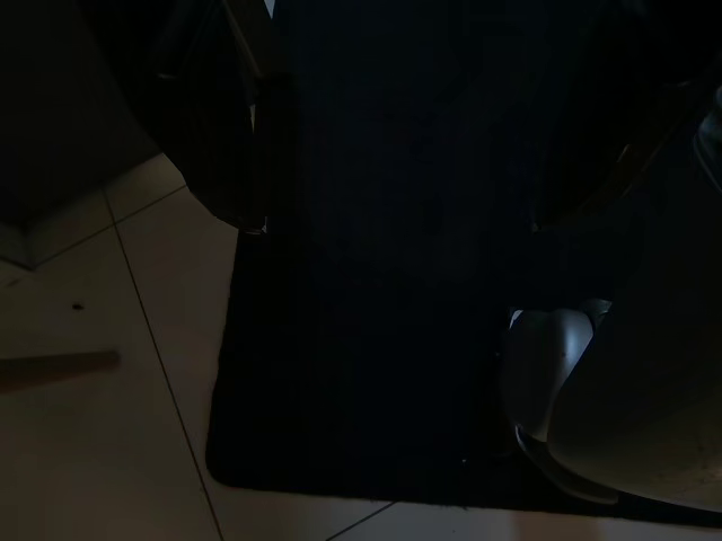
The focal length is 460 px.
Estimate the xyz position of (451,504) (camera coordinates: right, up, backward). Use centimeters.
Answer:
(11.2, -29.8, -56.9)

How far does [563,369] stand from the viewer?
10.45 inches

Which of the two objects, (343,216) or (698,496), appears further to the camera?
(343,216)

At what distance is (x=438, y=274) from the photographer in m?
0.607

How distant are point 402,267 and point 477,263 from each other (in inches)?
3.90

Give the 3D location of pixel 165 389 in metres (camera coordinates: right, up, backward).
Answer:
(-0.256, -0.163, -0.599)

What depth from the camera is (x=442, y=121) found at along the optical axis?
0.639 meters

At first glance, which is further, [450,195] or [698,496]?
[450,195]

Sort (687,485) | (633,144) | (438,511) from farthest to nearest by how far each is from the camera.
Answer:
(438,511), (687,485), (633,144)

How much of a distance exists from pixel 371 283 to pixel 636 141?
53.6 cm

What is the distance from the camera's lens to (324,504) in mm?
573

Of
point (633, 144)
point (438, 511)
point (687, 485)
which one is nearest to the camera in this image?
point (633, 144)

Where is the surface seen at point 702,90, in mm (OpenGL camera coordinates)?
(49, 25, -67)

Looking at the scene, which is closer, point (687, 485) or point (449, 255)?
point (687, 485)

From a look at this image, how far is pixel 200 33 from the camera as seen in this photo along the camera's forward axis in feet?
0.228

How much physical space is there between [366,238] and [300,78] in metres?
0.253

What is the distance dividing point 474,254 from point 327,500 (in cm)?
36.5

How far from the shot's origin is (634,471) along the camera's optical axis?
17.3 centimetres

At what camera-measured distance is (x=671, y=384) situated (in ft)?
0.483

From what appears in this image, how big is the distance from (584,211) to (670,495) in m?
0.136

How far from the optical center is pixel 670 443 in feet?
0.495

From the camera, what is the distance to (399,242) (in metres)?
0.615

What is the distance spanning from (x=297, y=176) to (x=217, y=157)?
0.566m
